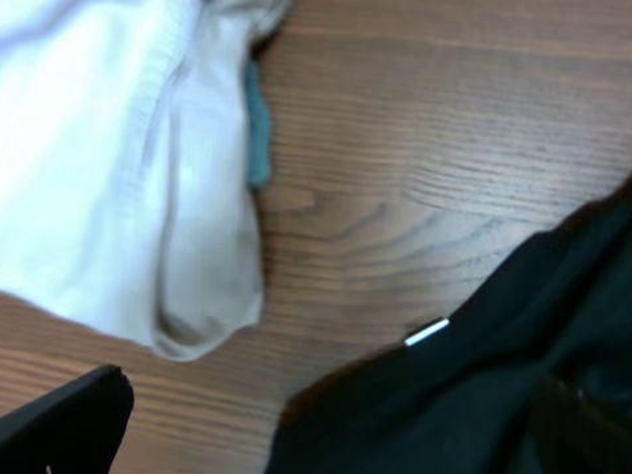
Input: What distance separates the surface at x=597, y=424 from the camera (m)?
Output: Roughly 0.071m.
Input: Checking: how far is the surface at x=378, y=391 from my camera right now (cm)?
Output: The camera is 23.5cm from the surface at x=378, y=391.
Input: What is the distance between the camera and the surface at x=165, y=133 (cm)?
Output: That's 18.8cm.
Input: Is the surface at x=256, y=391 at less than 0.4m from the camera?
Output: Yes
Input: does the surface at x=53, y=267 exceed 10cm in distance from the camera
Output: Yes
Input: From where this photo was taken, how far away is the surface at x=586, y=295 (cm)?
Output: Maybe 20.5cm.
